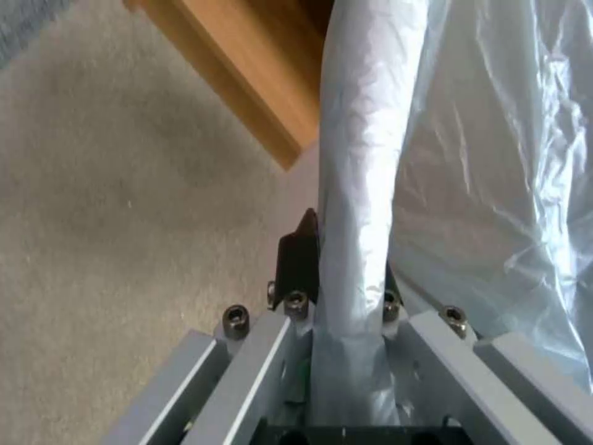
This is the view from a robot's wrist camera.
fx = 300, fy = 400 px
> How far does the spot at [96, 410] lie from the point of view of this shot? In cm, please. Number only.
27.6
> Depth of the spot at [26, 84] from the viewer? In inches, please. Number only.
11.6
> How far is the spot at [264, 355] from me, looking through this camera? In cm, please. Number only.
7.8
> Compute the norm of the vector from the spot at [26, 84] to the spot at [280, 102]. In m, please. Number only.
0.281
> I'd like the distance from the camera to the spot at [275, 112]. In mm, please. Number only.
423
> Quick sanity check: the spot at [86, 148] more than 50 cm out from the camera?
no
